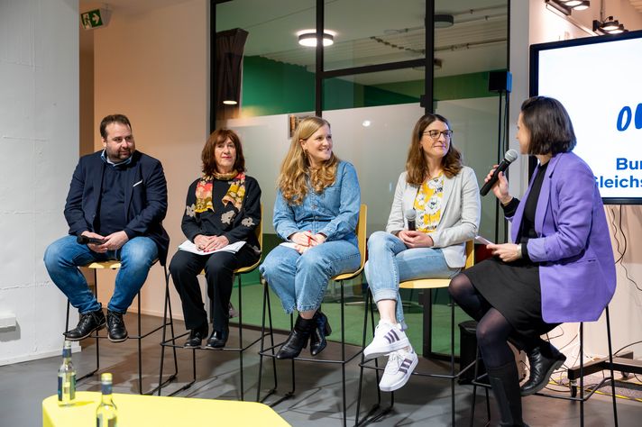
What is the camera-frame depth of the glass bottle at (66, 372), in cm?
226.2
